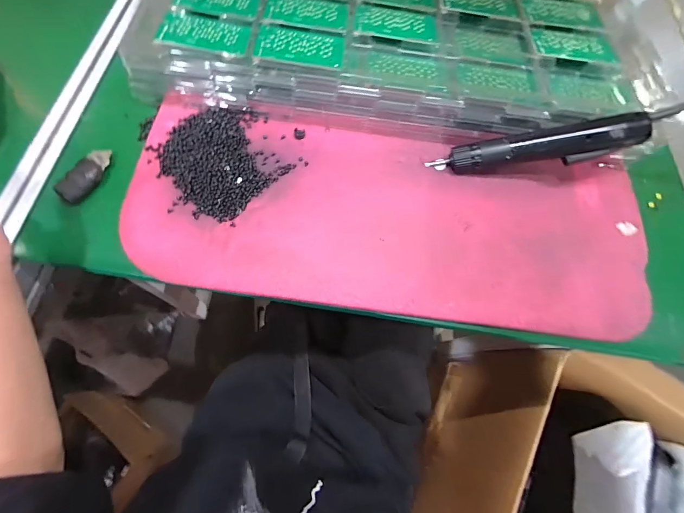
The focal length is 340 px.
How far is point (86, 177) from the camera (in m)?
0.396
